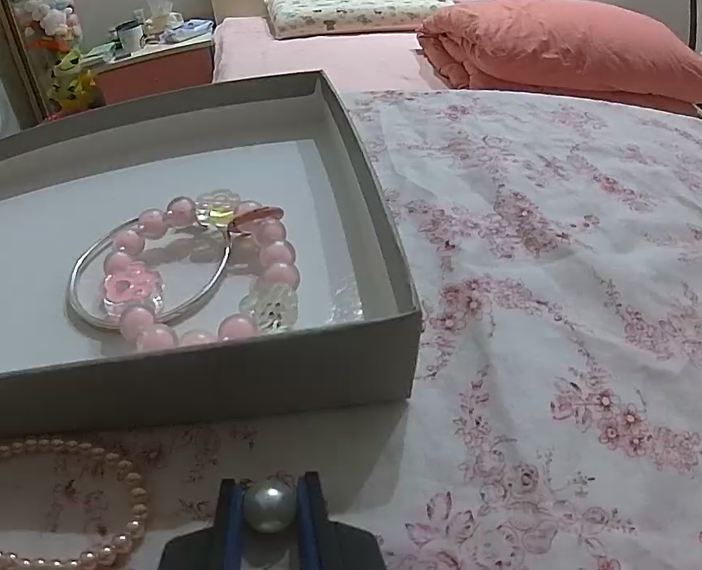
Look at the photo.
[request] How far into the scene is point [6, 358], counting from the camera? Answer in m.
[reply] 0.157 m.
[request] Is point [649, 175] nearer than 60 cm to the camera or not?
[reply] Yes.
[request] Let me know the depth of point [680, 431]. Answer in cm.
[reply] 13.3 cm.
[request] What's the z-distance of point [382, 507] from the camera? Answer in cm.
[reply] 11.9 cm.
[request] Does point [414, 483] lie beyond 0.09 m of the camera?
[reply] Yes.
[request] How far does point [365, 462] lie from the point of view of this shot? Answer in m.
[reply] 0.129 m.
